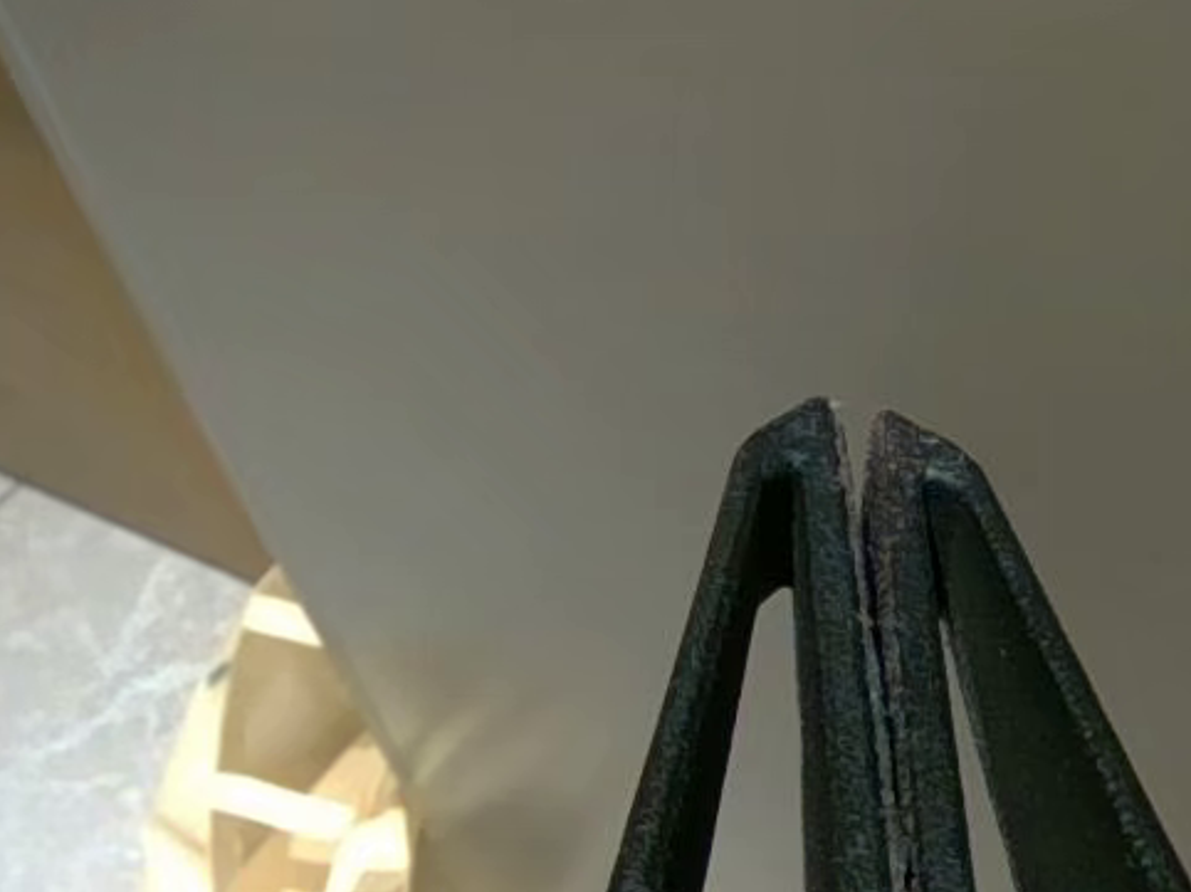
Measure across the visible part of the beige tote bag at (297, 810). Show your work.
True size ≈ 16.5 cm
Edges: (151, 813), (406, 809)
Apparent size = sqrt((406 - 151)^2 + (813 - 809)^2) = 255 px
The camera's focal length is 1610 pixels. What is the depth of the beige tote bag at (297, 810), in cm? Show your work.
Distance = focal length * true size / apparent size = 1610 * 16.5 / 255 = 104.2 cm
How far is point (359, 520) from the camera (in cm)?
71.3
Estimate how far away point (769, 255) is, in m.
0.401
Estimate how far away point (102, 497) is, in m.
1.324
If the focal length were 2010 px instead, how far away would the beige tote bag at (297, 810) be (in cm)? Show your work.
Distance = focal length * true size / apparent size = 2010 * 16.5 / 255 = 130.1 cm
